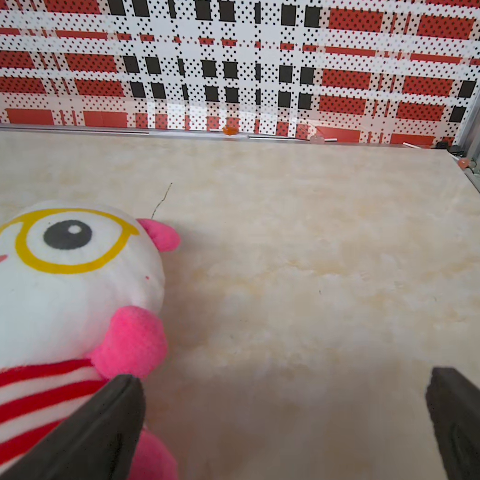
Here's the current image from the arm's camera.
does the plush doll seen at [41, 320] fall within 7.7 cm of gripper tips no
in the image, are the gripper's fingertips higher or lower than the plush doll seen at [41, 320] lower
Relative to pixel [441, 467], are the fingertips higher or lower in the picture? higher
